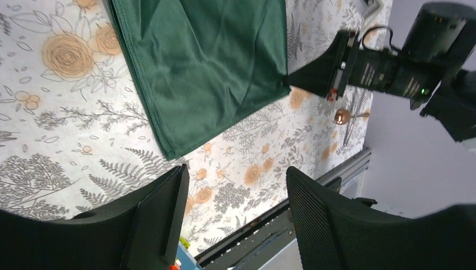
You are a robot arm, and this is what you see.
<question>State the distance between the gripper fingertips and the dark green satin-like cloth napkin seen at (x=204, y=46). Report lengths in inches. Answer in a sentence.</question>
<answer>The dark green satin-like cloth napkin is located 8.3 in from the end effector's fingertips.</answer>
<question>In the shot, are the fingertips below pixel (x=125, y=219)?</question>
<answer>No.</answer>
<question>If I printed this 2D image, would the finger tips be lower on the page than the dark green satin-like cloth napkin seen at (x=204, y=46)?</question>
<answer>Yes.</answer>
